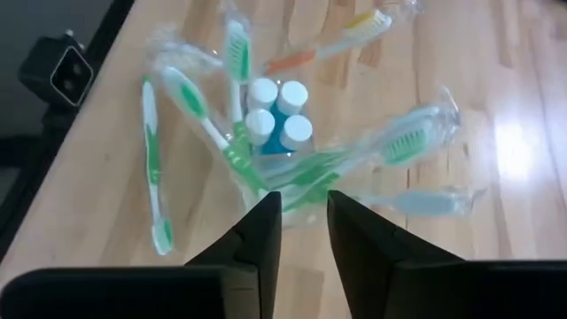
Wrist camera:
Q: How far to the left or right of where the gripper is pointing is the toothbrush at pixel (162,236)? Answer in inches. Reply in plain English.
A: The side-to-side move that centers the gripper on the toothbrush at pixel (162,236) is 4.6 inches left.
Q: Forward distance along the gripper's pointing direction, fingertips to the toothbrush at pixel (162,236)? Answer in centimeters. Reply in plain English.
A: Depth-wise, along the approach, the toothbrush at pixel (162,236) lies in front of the fingers by 12.1 centimeters.
